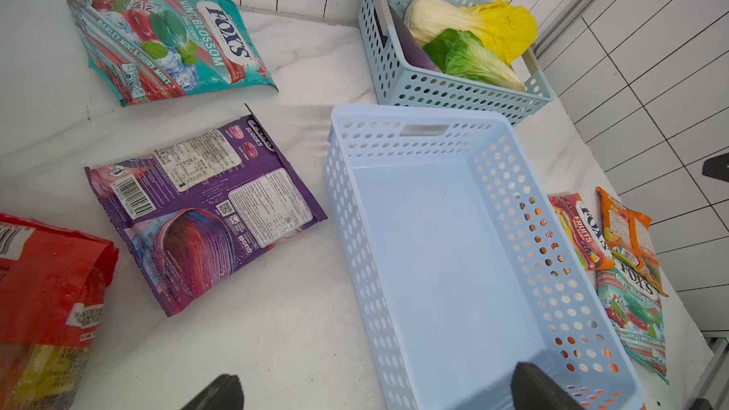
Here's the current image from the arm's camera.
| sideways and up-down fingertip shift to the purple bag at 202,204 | Left by 13.8 cm and up by 0.1 cm |
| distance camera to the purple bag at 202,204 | 23.4 cm |
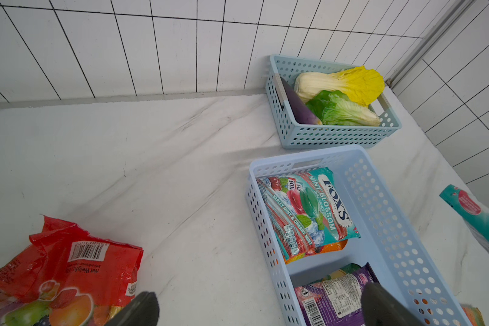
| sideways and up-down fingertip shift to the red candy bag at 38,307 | Left by 21.3 cm and down by 11.1 cm |
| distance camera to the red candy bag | 20.7 cm |
